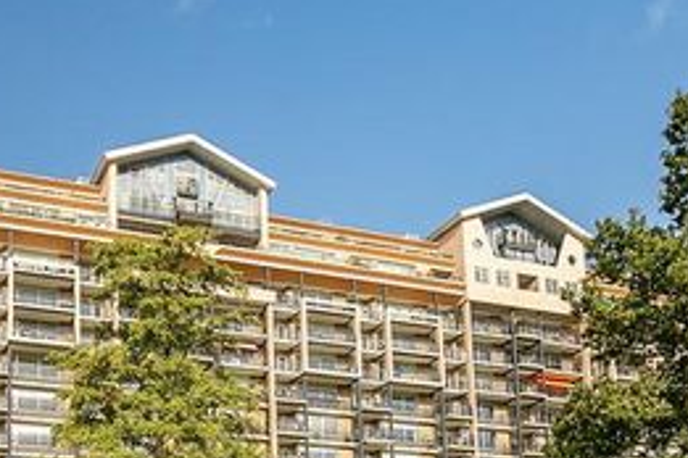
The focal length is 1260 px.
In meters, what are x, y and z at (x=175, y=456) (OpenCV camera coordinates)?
(-5.68, 7.68, 41.85)

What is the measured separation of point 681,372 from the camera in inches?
1478

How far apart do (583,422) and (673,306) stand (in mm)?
4280

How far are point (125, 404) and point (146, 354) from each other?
2061 millimetres

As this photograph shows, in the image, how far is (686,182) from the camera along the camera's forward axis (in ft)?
127

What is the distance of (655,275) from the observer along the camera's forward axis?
124 ft

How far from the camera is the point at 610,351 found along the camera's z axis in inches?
1557

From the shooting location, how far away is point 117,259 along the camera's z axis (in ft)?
149

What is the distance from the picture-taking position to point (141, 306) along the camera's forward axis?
4433 cm

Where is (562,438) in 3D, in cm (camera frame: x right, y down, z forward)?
(663, 638, 3854)

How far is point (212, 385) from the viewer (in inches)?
1700

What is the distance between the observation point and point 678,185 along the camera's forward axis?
39126mm

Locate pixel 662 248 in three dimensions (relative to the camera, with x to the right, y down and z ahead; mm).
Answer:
(9150, 620, 37282)

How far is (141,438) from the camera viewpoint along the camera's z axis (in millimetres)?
42582
